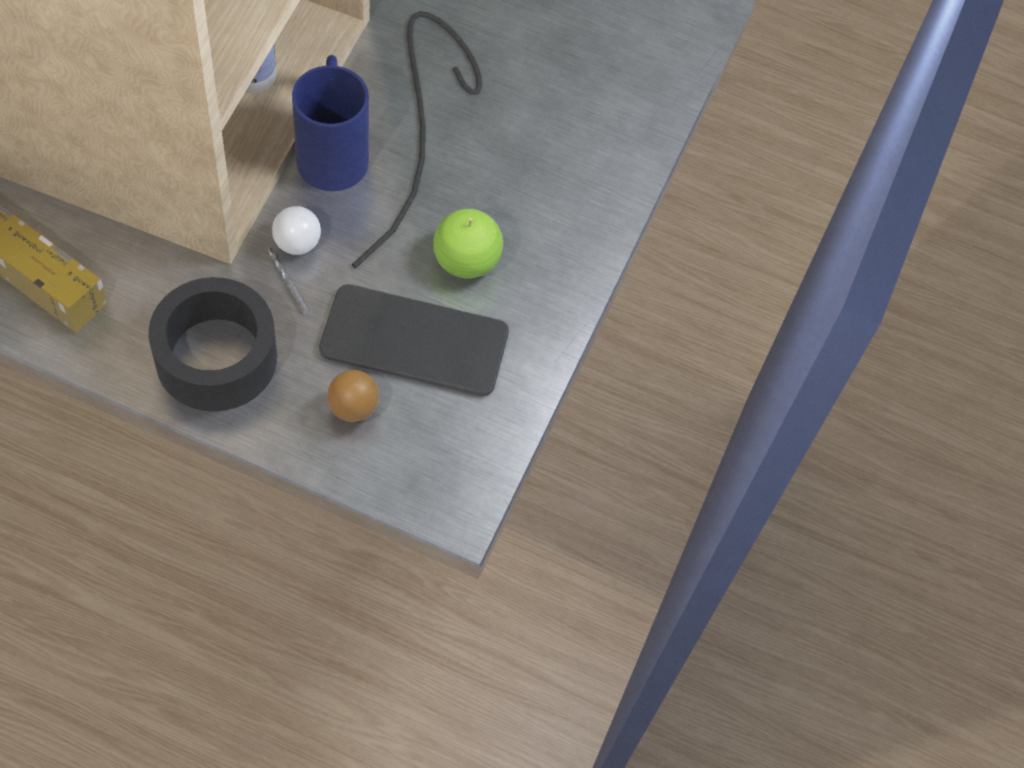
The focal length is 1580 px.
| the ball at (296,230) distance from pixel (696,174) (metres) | 1.18 |
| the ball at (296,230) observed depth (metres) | 1.38 |
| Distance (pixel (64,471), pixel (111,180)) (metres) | 0.87 |
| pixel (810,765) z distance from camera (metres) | 2.03 |
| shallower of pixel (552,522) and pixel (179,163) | pixel (179,163) |
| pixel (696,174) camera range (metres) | 2.45 |
